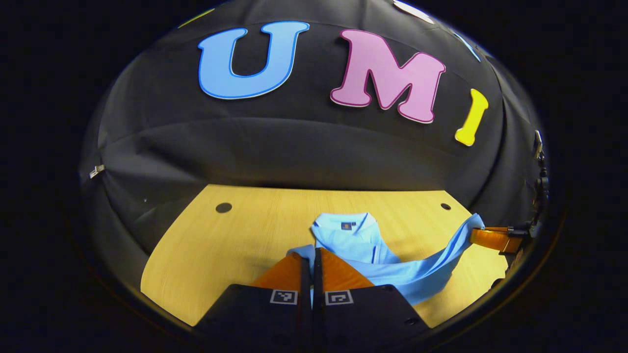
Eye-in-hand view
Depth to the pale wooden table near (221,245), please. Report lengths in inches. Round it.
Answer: 12 in.
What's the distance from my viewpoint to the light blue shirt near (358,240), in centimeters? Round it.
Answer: 35 cm.
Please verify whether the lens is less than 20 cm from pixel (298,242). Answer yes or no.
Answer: No.
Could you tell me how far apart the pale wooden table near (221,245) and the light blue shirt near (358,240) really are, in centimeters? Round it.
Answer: 34 cm.
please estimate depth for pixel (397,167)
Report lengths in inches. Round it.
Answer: 19 in.
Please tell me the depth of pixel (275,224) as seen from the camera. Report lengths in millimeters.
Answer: 412 mm.
